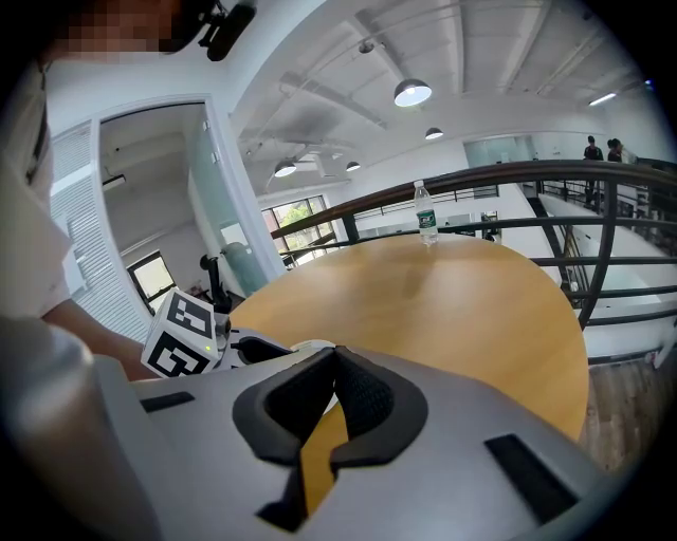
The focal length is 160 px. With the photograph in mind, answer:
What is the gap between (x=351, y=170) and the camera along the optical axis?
5956 millimetres

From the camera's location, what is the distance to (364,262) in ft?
1.946

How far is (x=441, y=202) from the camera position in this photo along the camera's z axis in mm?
4701

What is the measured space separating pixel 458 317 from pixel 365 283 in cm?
25.7

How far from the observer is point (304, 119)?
3.159 metres

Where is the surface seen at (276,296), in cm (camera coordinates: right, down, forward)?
(-23.5, 11.6, 58.1)

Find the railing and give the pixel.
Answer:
(607, 172)

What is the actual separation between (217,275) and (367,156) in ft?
20.789

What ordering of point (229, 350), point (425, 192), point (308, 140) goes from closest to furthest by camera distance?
point (229, 350) → point (425, 192) → point (308, 140)

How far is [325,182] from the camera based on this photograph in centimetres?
557.4

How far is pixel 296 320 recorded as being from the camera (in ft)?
1.274

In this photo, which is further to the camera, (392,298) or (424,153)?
(424,153)

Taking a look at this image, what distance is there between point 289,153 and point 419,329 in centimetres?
562.2

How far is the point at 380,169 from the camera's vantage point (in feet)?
18.105

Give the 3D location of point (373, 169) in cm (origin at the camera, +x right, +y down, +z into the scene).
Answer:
(140.3, -379.3, 562.4)

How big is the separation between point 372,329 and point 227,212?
4.952 feet

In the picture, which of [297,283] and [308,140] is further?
[308,140]

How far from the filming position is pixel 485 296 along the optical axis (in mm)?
234
